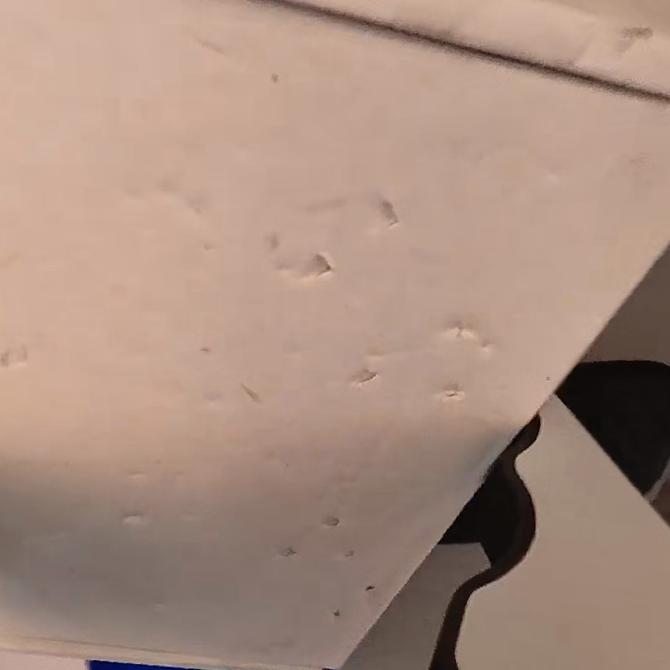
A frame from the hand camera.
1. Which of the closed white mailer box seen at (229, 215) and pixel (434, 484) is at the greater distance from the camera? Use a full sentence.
Given the closed white mailer box seen at (229, 215) and pixel (434, 484), the farther one from the lens is pixel (434, 484).
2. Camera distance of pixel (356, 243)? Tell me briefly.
Pixel (356, 243) has a depth from the camera of 9.0 centimetres.
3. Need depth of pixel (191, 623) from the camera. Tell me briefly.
The range from the camera to pixel (191, 623) is 14.4 centimetres.
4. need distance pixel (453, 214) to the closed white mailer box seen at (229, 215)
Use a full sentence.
Measured in 3D, the distance from pixel (453, 214) to the closed white mailer box seen at (229, 215) is 2.8 centimetres.
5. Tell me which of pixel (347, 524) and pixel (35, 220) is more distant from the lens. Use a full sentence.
Measured from the camera, the farther of pixel (347, 524) and pixel (35, 220) is pixel (347, 524).
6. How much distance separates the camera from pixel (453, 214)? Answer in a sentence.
The distance between the camera and pixel (453, 214) comes out to 9.0 centimetres.
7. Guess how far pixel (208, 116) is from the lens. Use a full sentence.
As far as I can tell, pixel (208, 116) is 7.7 centimetres from the camera.
